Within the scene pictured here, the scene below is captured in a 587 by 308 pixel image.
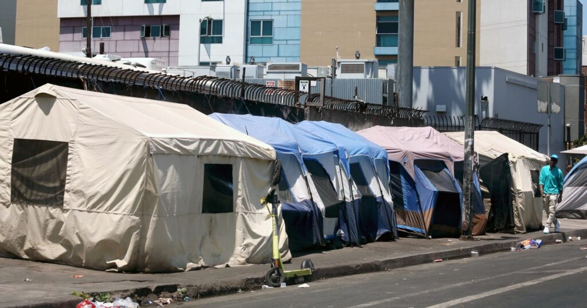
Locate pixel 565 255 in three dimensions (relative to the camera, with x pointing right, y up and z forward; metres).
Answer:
(5.58, -2.08, 15.59)

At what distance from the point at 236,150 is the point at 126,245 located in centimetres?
248

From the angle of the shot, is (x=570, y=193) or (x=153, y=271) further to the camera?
(x=570, y=193)

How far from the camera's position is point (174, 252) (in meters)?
11.4

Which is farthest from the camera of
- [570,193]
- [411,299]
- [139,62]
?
[570,193]

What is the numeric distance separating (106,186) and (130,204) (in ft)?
1.52

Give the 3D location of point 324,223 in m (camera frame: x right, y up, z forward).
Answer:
(0.61, -1.37, 14.92)

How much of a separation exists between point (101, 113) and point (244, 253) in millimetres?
3265

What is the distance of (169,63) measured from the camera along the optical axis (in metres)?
51.0

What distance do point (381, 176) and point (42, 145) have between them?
26.1 feet

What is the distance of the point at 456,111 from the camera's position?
3064 cm

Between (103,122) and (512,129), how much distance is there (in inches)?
771

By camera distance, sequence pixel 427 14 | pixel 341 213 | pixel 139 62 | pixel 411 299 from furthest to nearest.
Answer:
pixel 427 14, pixel 139 62, pixel 341 213, pixel 411 299

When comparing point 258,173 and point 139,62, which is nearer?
point 258,173

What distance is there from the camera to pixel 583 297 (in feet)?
31.9

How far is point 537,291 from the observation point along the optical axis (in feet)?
34.0

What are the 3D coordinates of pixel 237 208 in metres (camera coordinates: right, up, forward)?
(-0.93, -0.91, 12.58)

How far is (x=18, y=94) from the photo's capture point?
12562 millimetres

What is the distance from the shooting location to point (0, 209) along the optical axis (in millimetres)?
11961

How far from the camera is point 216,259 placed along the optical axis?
479 inches

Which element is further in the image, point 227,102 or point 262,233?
point 227,102

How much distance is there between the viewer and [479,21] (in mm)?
48719

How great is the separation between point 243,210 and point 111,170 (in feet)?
8.13
